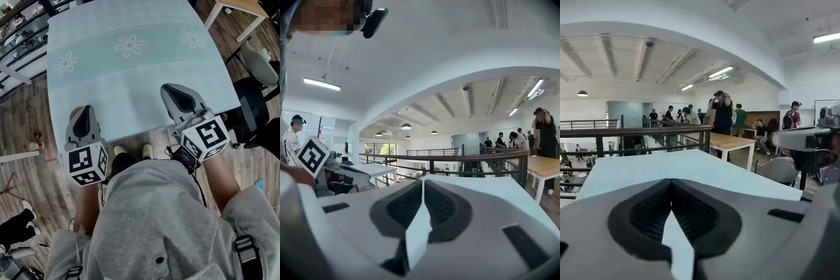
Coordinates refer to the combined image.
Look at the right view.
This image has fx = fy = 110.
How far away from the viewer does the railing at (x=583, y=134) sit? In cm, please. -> 64.7 cm, roughly.
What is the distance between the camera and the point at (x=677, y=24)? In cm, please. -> Around 90.9 cm.
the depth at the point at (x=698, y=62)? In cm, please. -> 406.2 cm.
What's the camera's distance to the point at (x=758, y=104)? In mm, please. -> Somewhere near 4286 mm.
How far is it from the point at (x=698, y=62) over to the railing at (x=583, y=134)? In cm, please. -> 485.2 cm or so.
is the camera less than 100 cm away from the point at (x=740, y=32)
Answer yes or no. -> no
